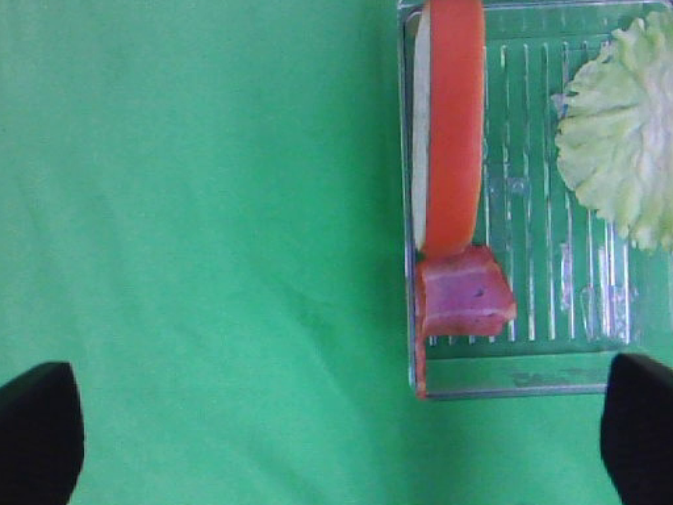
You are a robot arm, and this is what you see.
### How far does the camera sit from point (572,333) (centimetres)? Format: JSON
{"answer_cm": 36.2}

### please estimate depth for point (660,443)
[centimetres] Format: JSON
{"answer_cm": 10.4}

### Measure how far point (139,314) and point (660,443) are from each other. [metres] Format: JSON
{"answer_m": 0.301}

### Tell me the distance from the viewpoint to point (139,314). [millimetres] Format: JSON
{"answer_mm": 360}

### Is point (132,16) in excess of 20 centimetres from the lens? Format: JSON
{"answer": true}

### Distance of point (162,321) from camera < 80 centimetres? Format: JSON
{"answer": true}

